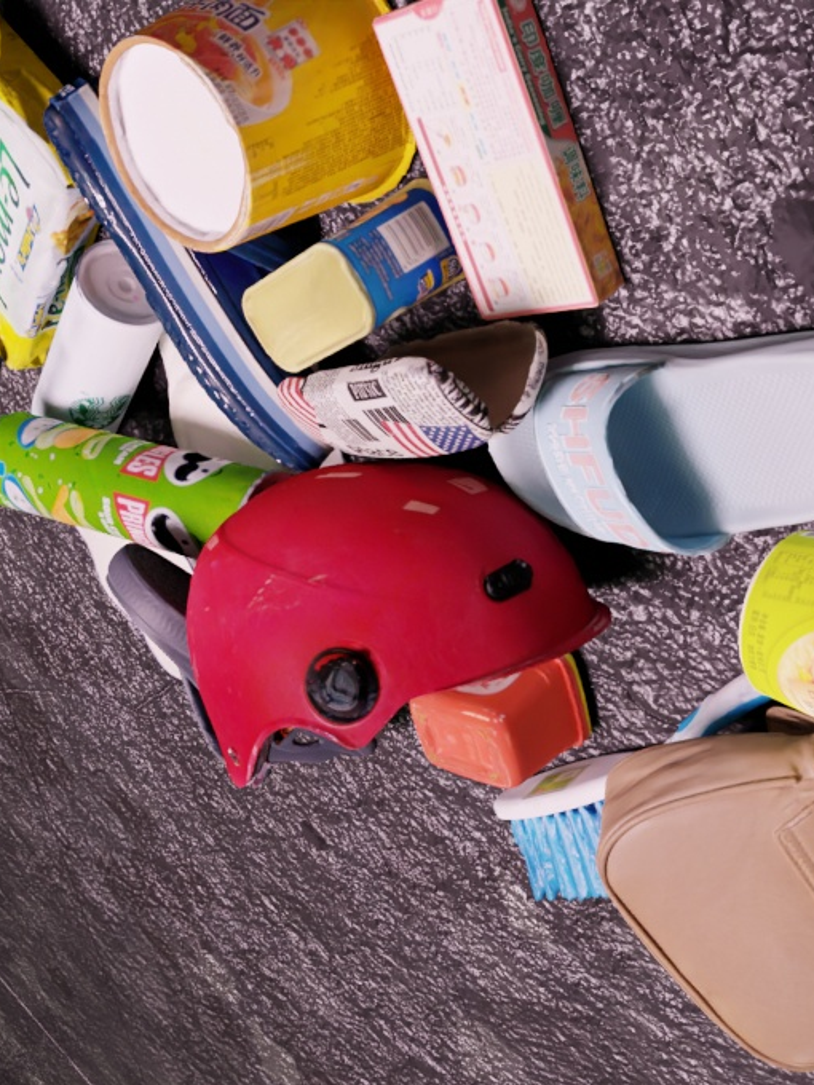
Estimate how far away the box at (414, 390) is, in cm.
75.7
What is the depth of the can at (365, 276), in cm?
77.1
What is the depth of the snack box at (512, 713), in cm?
90.0
